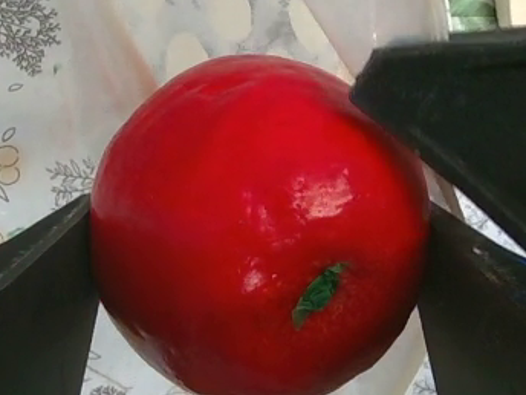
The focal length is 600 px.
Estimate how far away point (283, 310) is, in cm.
10.9
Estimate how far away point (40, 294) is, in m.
0.103
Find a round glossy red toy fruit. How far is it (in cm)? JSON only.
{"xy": [260, 215], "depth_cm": 10.7}
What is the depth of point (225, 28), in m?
0.296
